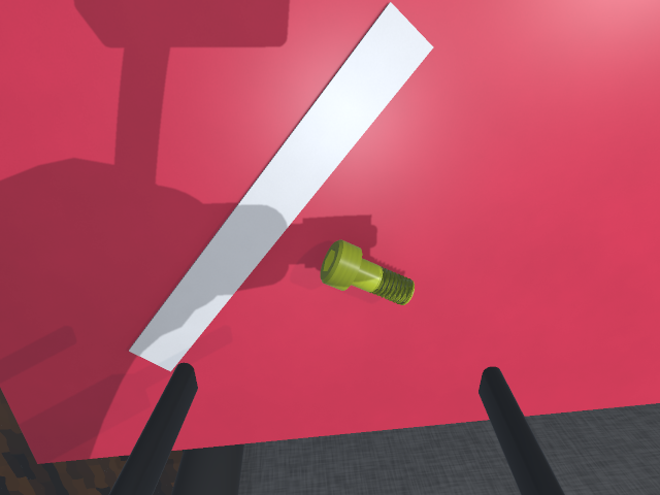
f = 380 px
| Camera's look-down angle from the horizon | 65° |
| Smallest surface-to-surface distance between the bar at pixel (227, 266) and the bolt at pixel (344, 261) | 24 mm |
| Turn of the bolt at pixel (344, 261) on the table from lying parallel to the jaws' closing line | 27° |
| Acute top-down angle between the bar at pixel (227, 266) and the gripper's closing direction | 50° |
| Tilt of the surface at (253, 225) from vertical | 90° |
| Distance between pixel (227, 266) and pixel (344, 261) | 65 mm |
